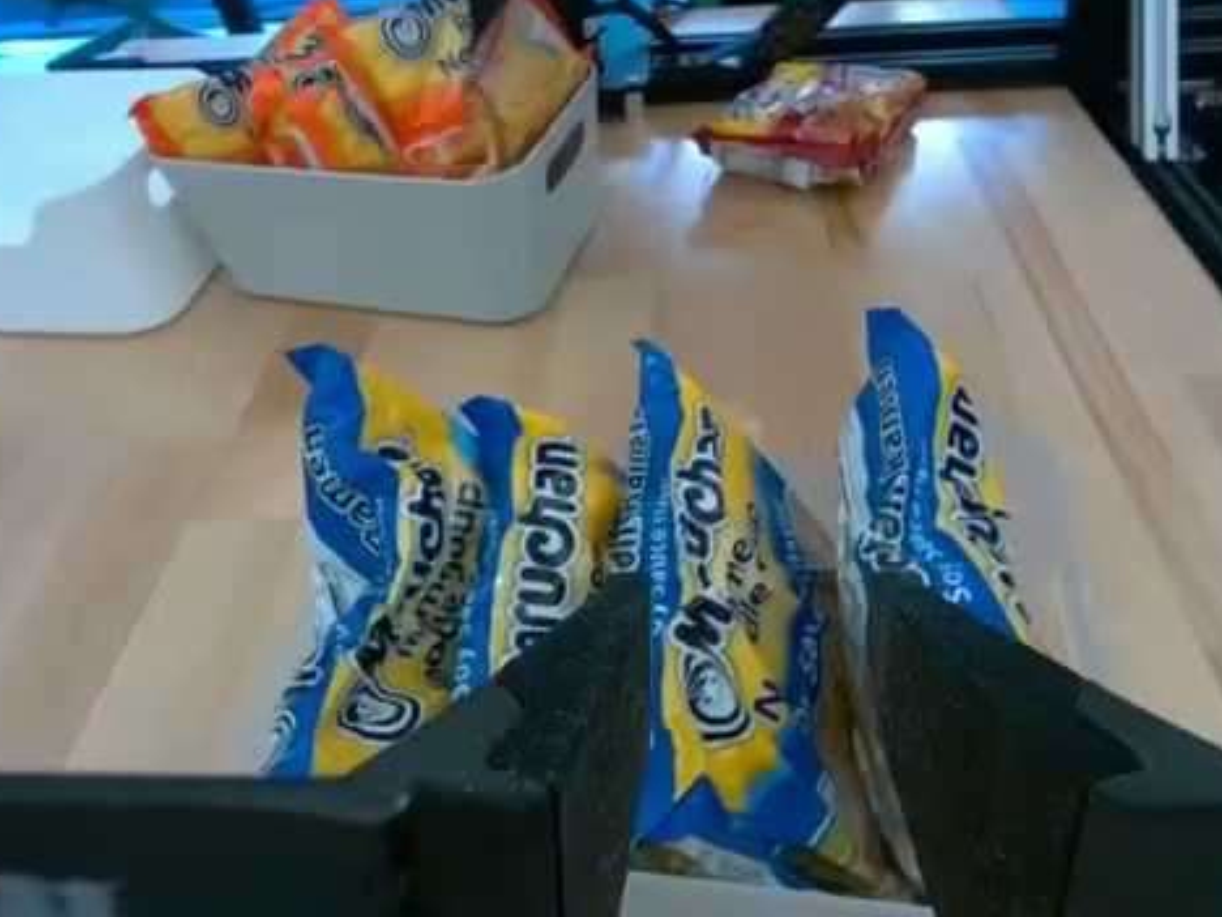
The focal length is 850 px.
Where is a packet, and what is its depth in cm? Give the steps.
Pixel: (395, 489)
Edge pixels: (315, 561), (477, 570)
Span in pixels = √((477 - 315)² + (570 - 561)²) = 162 px
Physical span ≈ 4.0 cm
Depth = focal length × physical span / span in pixels = 850 × 4.0 / 162 = 21.0 cm
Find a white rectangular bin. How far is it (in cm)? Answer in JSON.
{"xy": [385, 241], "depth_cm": 39.3}
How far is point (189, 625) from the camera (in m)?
0.307
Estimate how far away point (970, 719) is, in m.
0.075
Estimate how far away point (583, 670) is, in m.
0.077
